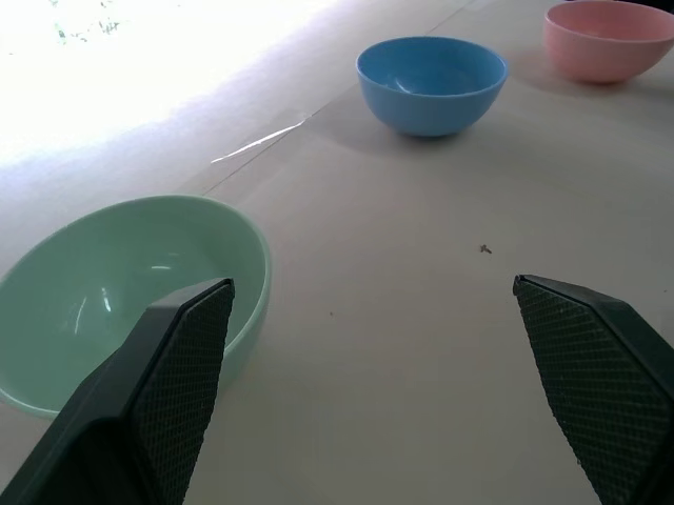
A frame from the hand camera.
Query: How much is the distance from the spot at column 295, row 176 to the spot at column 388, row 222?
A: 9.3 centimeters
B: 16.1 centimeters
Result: A
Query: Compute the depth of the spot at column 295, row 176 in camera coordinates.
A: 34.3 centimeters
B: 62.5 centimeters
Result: A
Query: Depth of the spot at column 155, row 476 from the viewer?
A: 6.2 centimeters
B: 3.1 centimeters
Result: A
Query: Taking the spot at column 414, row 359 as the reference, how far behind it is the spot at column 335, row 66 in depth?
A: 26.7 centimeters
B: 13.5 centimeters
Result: A
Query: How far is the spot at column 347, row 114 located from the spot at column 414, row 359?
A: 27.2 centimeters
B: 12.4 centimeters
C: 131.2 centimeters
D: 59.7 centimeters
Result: A
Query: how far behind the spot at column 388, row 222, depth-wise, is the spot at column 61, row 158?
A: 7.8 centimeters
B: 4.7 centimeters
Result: A
